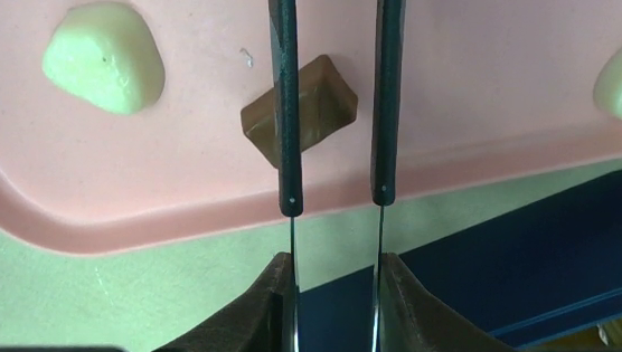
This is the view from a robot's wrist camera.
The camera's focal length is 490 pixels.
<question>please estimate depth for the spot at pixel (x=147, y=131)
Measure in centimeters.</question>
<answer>17.3</answer>
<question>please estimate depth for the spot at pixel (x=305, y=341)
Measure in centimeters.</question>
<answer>20.5</answer>
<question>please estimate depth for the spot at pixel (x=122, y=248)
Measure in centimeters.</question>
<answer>19.0</answer>
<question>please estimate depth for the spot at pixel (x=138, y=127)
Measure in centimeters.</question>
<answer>17.2</answer>
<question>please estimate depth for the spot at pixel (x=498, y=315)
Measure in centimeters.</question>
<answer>17.0</answer>
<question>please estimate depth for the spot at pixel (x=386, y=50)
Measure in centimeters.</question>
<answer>12.5</answer>
